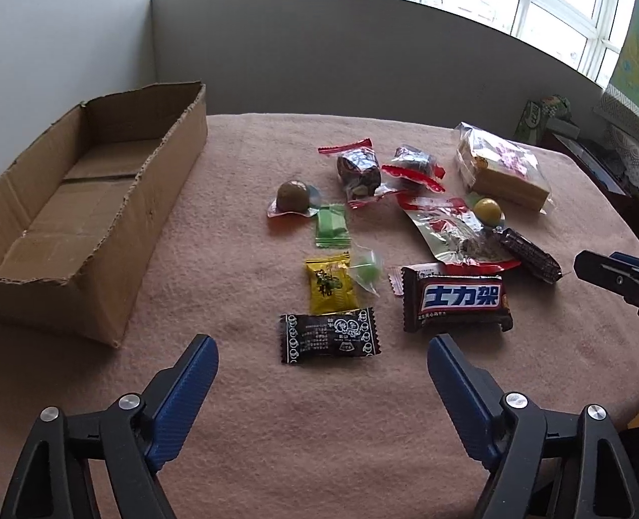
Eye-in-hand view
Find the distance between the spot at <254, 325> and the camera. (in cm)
I'd estimate 16.3 centimetres.

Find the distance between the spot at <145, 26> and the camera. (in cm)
I'd estimate 46.7 centimetres.

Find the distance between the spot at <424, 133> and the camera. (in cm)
I'd estimate 35.7 centimetres.

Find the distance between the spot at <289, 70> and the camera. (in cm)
I'd estimate 65.0 centimetres.

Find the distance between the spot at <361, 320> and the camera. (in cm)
I'd estimate 16.4 centimetres.

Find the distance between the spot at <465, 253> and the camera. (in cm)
I'd estimate 20.3 centimetres.

